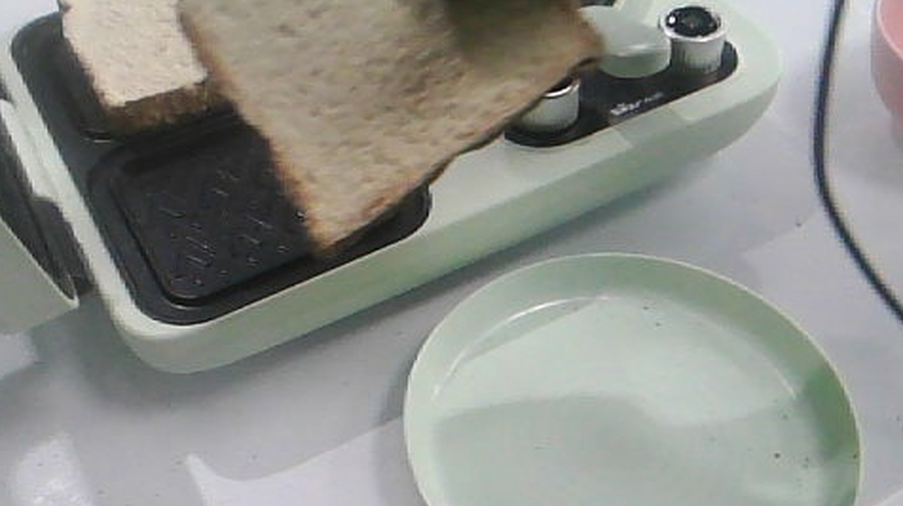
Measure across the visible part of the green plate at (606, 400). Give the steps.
Physical span ≈ 18.2 cm
Edge pixels: (415, 468), (847, 397)
Span in the image = √((847 - 415)² + (468 - 397)²) = 438 px
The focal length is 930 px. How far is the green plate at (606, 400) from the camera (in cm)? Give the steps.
Distance = focal length × physical span / span in the image = 930 × 18.2 / 438 = 38.6 cm
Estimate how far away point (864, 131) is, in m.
0.517
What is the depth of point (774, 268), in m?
0.461
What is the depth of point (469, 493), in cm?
38.7
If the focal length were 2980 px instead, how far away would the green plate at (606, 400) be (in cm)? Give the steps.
Distance = focal length × physical span / span in the image = 2980 × 18.2 / 438 = 123.8 cm
